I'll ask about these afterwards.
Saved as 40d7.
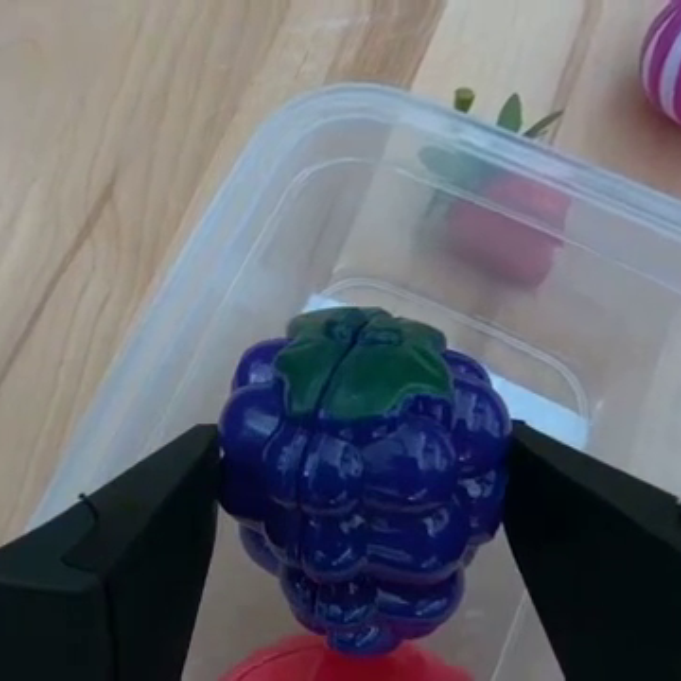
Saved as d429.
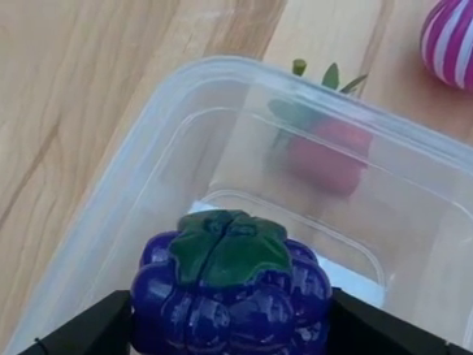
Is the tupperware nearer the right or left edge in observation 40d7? Right
